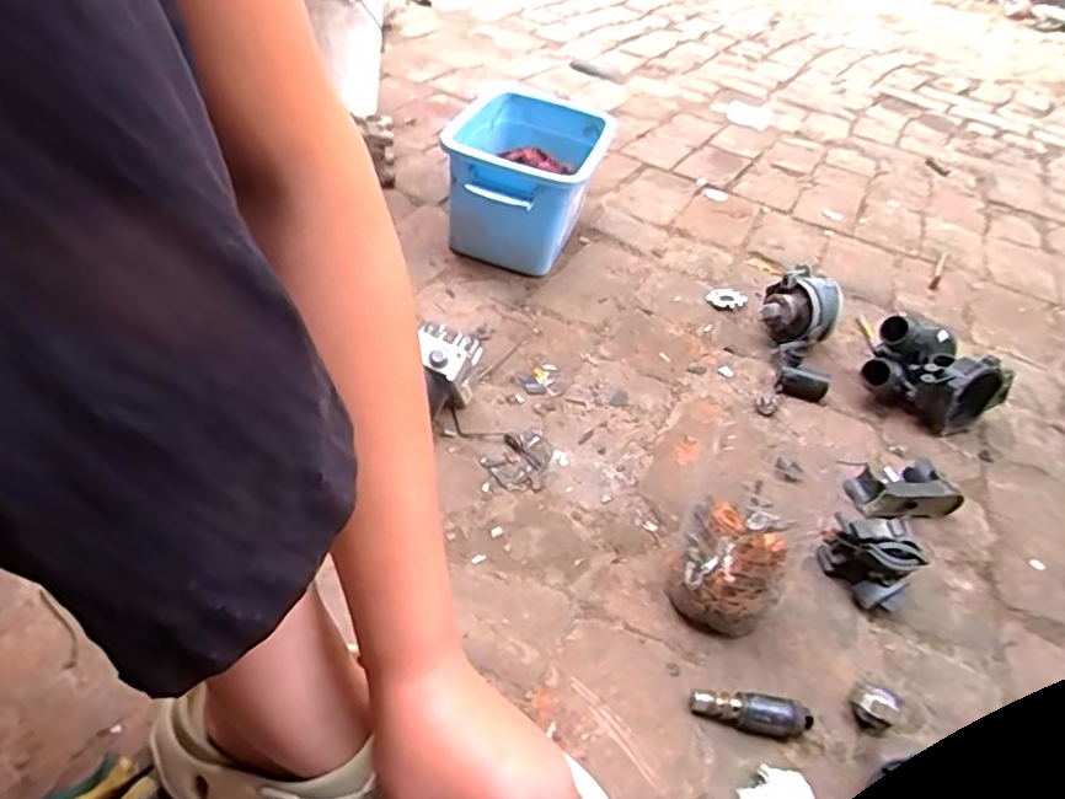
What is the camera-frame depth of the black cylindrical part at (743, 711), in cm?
52.2
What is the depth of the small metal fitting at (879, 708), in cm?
52.6
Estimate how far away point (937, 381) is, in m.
0.761
